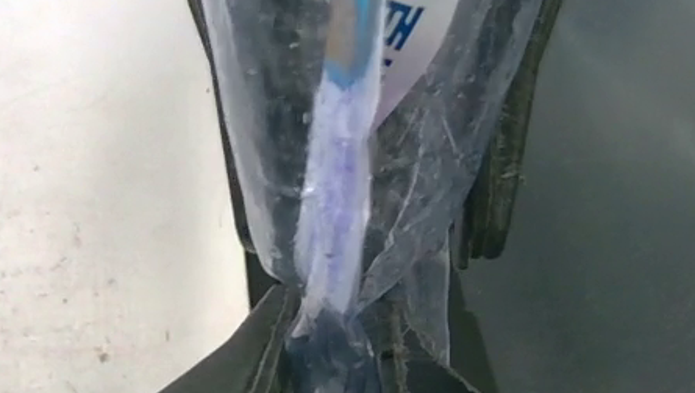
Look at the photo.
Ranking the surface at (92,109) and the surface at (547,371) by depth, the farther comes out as the surface at (92,109).
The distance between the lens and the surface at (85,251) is 48.6 cm.
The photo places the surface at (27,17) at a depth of 61.3 cm.
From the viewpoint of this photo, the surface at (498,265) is 52.0 cm away.
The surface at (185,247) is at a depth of 49.8 cm.
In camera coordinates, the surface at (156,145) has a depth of 54.8 cm.
